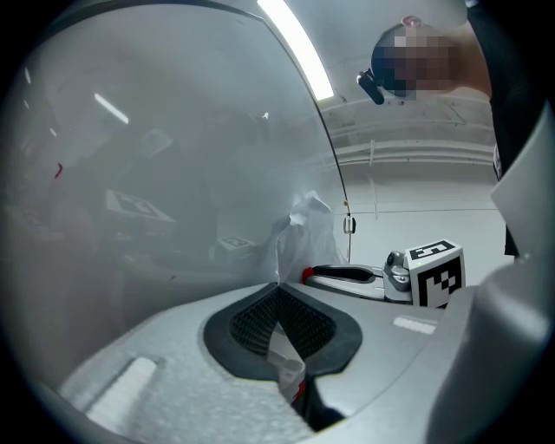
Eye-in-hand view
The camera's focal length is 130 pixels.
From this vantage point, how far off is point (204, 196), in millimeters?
75 mm.

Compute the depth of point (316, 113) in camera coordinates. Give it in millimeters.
344 mm.

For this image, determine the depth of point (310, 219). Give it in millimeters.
188 mm.

